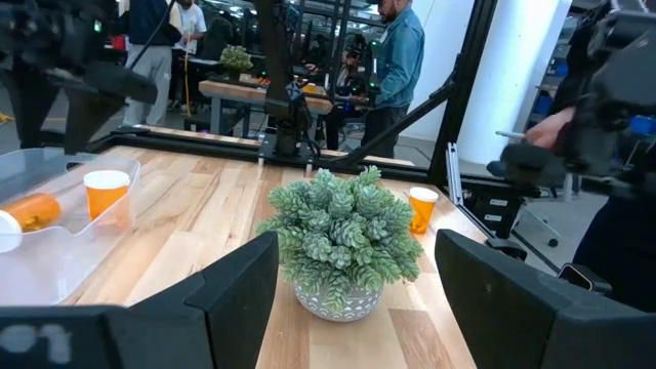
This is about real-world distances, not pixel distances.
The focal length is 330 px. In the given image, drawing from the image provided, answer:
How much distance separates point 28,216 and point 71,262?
11.5 cm

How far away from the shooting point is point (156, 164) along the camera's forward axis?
0.63m

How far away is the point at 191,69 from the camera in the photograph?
2.84m

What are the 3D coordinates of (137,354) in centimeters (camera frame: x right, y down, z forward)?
(-2.5, 2.2, 4.3)

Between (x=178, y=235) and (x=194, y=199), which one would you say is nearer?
(x=178, y=235)

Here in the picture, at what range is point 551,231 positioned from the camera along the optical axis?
2465 millimetres

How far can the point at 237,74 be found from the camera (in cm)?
184.2

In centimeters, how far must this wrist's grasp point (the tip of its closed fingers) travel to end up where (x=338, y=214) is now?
18.7

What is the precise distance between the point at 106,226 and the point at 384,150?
614 millimetres

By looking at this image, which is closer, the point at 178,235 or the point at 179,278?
the point at 179,278

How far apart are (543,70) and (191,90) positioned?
10.768ft

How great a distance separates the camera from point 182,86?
9.724 ft

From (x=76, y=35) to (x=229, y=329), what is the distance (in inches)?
14.75

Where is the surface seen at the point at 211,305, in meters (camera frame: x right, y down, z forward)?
(-0.022, 0.022, 0.062)

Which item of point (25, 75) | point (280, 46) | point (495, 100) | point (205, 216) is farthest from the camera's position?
point (495, 100)

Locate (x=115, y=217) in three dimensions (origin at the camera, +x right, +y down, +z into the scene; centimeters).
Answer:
(-23.3, 3.2, 35.6)

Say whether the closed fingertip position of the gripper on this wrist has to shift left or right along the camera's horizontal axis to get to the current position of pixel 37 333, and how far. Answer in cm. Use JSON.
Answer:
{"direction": "left", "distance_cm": 4.1}

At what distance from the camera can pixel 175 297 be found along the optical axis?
64mm

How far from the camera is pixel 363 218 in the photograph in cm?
30.0

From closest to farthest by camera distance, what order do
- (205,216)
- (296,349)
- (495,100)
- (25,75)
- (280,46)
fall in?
1. (296,349)
2. (25,75)
3. (205,216)
4. (280,46)
5. (495,100)

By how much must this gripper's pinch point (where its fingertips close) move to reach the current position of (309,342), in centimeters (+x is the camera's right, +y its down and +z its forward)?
(-3.0, 12.1, 18.9)

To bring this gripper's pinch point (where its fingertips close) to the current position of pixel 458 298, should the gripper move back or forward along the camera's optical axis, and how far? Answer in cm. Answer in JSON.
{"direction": "back", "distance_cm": 1.9}

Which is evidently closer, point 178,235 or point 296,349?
point 296,349

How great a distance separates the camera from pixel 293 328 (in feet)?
1.02

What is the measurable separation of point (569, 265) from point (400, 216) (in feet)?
0.90

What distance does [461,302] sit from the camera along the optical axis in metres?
0.09

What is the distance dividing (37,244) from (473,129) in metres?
3.56
